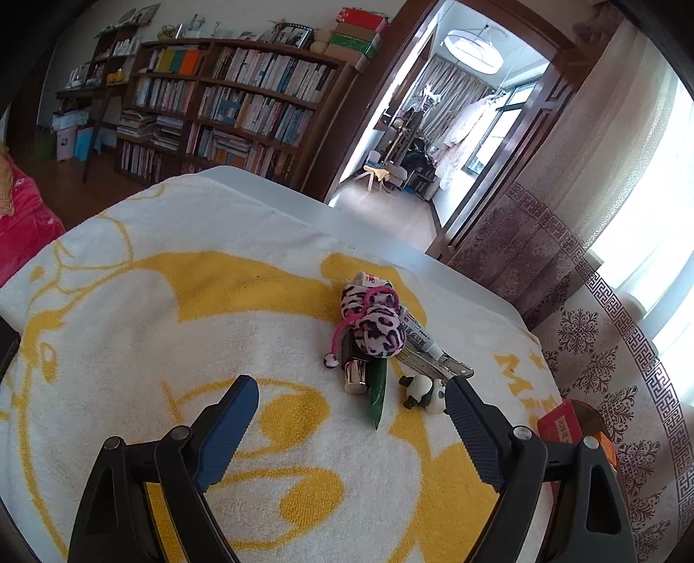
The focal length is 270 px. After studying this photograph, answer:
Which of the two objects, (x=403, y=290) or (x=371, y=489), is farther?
(x=403, y=290)

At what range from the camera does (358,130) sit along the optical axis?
120.0 centimetres

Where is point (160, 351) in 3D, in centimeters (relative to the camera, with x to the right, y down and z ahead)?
(-13.8, 3.4, 15.5)

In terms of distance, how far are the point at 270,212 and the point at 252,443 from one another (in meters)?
0.33

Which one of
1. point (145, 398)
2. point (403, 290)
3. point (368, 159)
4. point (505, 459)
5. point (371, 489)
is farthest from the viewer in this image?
point (368, 159)

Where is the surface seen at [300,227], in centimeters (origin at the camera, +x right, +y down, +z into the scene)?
(-7.6, -11.6, 38.2)

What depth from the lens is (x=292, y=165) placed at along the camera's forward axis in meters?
1.19

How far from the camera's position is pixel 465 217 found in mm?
1270

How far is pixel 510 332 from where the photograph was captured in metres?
0.45

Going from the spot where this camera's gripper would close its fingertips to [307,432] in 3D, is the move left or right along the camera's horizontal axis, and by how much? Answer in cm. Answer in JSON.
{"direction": "left", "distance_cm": 3.0}

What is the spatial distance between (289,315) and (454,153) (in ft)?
10.65

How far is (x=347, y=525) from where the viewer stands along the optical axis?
127 mm

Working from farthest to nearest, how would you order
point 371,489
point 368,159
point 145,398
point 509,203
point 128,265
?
1. point 368,159
2. point 509,203
3. point 128,265
4. point 371,489
5. point 145,398

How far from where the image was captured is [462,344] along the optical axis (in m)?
0.34

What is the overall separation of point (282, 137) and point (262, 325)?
1.29m

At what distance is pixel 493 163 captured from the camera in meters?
1.17

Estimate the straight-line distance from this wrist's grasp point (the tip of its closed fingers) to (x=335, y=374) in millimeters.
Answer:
93

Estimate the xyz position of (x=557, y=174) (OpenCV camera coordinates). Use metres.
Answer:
(0.497, -0.314, 0.438)

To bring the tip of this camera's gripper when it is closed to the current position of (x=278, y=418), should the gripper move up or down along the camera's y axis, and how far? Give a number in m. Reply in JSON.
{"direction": "down", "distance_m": 0.044}

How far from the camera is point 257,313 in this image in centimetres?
22.9

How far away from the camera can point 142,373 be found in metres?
0.14

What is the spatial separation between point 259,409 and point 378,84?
4.850 ft

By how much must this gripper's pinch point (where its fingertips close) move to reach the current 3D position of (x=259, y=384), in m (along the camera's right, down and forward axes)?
(-0.066, 0.023, 0.048)

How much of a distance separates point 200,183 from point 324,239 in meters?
0.23

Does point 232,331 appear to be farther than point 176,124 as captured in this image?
No

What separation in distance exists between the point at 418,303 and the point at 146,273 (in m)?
0.34

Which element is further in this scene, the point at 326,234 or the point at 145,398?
the point at 326,234
